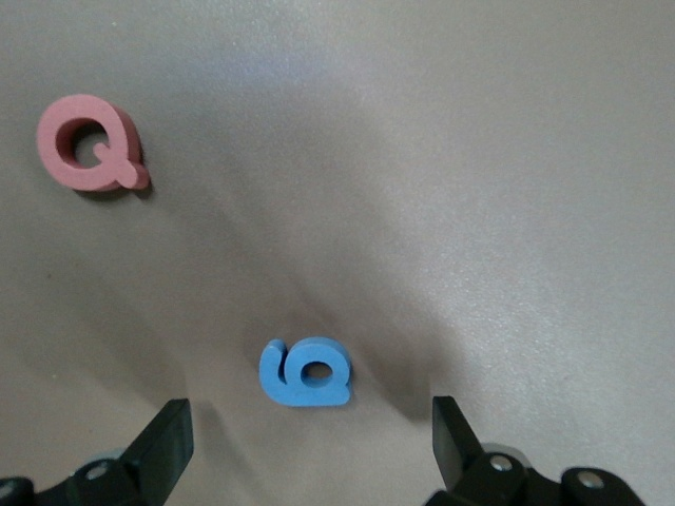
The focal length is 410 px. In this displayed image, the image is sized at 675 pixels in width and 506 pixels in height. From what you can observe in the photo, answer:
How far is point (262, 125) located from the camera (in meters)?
0.146

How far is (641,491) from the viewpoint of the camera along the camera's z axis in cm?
15.7

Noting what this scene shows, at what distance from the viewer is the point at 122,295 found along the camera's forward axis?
0.153 meters

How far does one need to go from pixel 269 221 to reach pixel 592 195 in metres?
0.117

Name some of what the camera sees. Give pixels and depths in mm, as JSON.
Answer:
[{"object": "blue lowercase letter", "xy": [307, 371], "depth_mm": 152}]

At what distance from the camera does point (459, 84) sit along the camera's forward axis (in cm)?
14.3

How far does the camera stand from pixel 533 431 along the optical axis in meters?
0.156

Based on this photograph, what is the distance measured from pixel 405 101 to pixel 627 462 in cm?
16.1

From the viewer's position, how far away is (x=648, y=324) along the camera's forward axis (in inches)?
5.92

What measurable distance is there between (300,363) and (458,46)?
12.4 cm

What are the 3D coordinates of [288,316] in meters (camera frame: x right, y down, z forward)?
(-0.019, 0.023, 0.152)

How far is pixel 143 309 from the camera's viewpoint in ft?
0.504

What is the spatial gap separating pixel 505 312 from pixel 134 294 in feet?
0.456

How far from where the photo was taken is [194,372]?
0.511 feet

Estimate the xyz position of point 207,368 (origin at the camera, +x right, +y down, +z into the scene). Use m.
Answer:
(-0.051, 0.044, 0.156)
